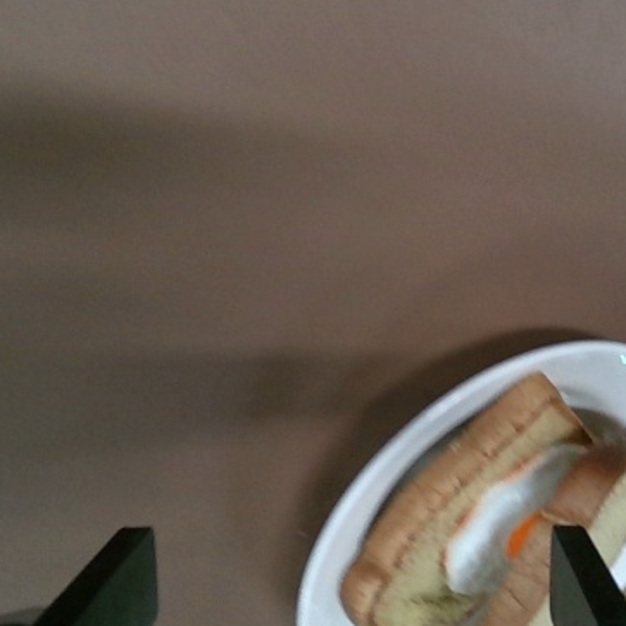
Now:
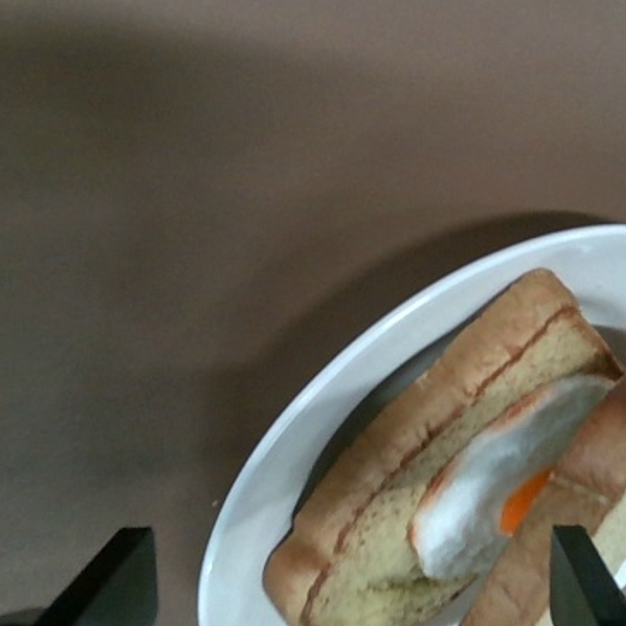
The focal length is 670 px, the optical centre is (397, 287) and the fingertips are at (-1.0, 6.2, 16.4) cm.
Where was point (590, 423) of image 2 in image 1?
[569, 477]
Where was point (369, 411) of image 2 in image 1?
[417, 467]
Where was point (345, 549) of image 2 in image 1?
[400, 564]
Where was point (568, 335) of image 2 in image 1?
[554, 416]
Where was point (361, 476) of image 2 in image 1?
[412, 512]
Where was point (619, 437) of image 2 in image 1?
[588, 486]
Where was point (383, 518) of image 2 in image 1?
[425, 543]
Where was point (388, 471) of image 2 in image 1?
[431, 509]
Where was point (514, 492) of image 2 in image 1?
[517, 527]
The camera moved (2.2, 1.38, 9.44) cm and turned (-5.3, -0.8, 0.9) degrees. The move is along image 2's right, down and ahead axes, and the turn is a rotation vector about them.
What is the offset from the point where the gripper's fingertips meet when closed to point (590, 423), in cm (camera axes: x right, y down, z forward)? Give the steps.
In image 1: (569, 477)
Lens distortion: small, but the point shifts too little to triangulate reliably
Depth by eye ≈ 18.2 cm
Right of the camera = (x − centre x) × depth / focal length = (590 − 397) × 18.2 / 670 = 5.2 cm
Down from the camera = (y − centre y) × depth / focal length = (423 − 287) × 18.2 / 670 = 3.7 cm
From the fingertips = (right, down, depth) − fingertips = (5.2, 3.7, 18.2) − (-1.0, 6.2, 16.4) = (6.2, -2.5, 1.8) cm
Would closing now pinch that exact spot? no
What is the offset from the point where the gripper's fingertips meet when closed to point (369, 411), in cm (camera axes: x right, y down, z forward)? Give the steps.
In image 1: (417, 467)
Lens distortion: small
Corrected for the turn = (417, 467) rotated by (5.3, 0.8, -0.9) degrees = (428, 402)
Shift in x = 428 − 369 = 59 px
Pixels from centre = 428 − 397 = 31 px
Depth = (focal length × move right − pixels from centre × move ahead) / shift = (670 × 2.2 − 31 × 9.44) / 59 = (1474 − 292.64) / 59 = 1181.36 / 59 = 20.0 cm
Right of the camera = (x − centre x) × depth / focal length = (369 − 397) × 20.0 / 670 = -0.8 cm
Down from the camera = (y − centre y) × depth / focal length = (411 − 287) × 20.0 / 670 = 3.7 cm
From the fingertips = (right, down, depth) − fingertips = (-0.8, 3.7, 20.0) − (-1.0, 6.2, 16.4) = (0.2, -2.5, 3.6) cm
Would closing now pinch that exact spot? no
